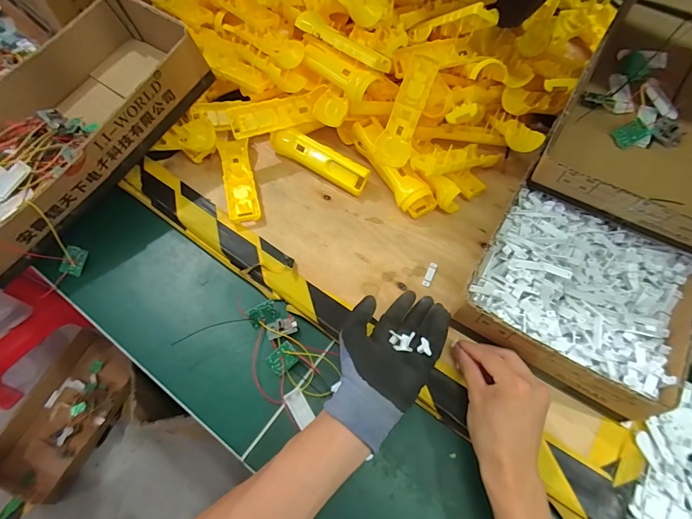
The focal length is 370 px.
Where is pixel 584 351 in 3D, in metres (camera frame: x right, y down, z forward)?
(0.253, 0.098, 0.395)

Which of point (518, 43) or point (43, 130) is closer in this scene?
point (43, 130)

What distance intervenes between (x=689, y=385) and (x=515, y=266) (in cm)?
24.4

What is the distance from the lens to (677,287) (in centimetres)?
42.8

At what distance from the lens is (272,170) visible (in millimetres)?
575

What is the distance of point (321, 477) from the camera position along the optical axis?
318mm

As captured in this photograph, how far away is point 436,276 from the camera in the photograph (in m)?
0.49

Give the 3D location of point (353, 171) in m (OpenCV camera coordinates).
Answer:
(0.012, -0.129, 0.541)

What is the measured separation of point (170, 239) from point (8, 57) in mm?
486

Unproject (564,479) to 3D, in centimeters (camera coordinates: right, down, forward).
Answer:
(21.9, 22.1, 37.3)

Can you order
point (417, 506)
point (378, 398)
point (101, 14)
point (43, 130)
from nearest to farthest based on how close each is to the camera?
point (378, 398), point (417, 506), point (43, 130), point (101, 14)

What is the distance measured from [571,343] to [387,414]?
0.23 m

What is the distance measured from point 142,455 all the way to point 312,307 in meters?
0.89

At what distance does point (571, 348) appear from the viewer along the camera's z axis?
1.314 ft

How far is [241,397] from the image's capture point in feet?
1.37

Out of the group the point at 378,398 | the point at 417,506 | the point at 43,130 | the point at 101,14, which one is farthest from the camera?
the point at 101,14

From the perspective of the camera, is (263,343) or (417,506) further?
(263,343)

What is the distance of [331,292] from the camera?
472 mm

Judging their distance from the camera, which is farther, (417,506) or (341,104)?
(341,104)

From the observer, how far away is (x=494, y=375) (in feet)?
1.20

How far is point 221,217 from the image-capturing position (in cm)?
51.7

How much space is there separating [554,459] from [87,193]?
63.2cm

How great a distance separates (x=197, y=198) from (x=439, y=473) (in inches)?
18.48
